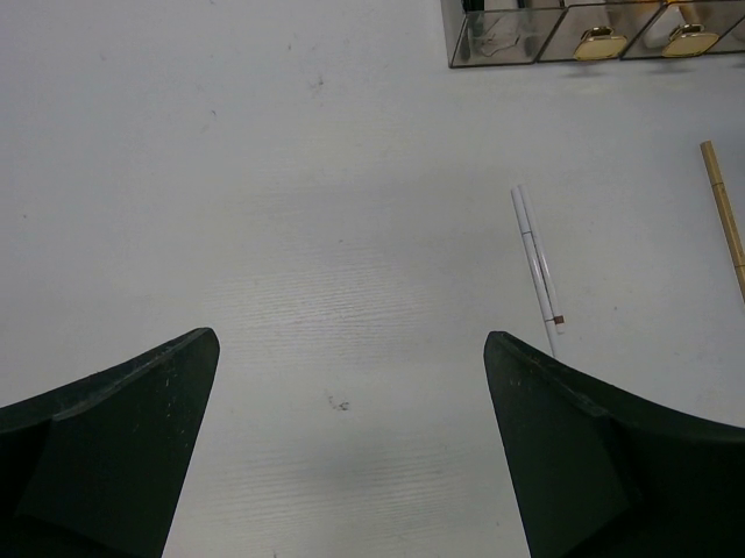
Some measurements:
- Someone who gets it right says the pencil @ (534, 260) is on which side of the gripper in the camera view, left or right?
- Right
- If the tan stick @ (725, 216) were nudged slightly to the left from the camera's view, would the tan stick @ (725, 216) and the pencil @ (534, 260) end up further apart or closer together?
- Closer together
- Would nudging the camera rightward bring the tan stick @ (725, 216) closer to the middle of the view?
- Yes
